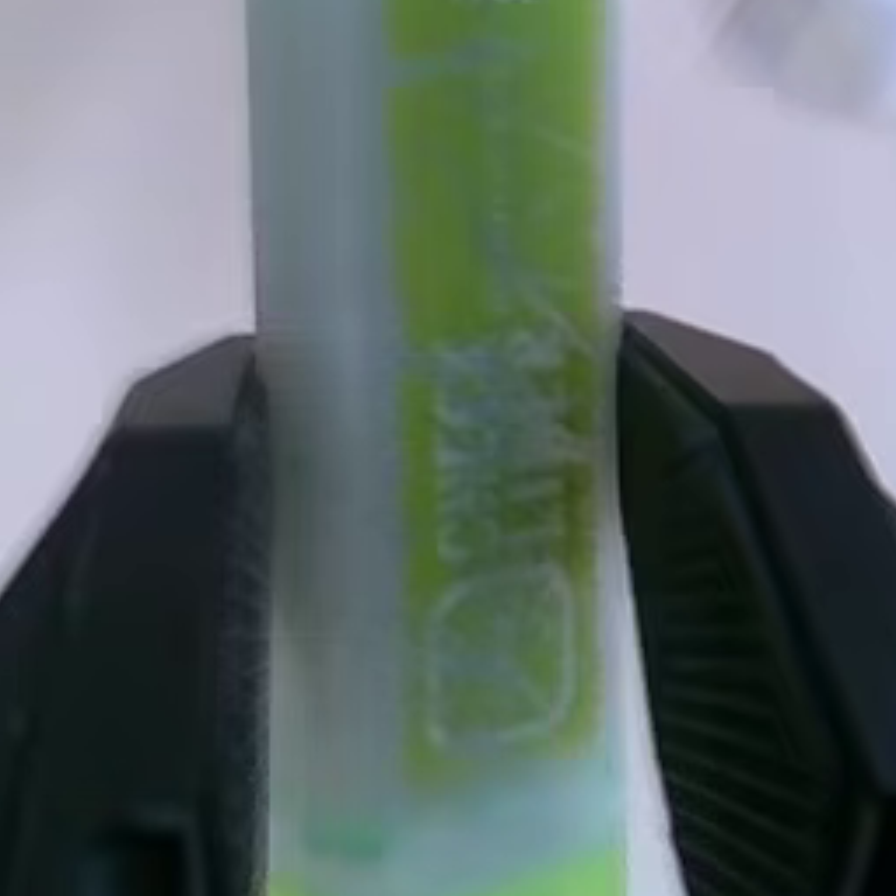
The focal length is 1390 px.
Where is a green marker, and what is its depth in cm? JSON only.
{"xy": [432, 141], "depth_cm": 8.8}
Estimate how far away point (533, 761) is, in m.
0.092
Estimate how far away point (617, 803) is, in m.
0.095
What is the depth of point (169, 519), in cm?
7.1
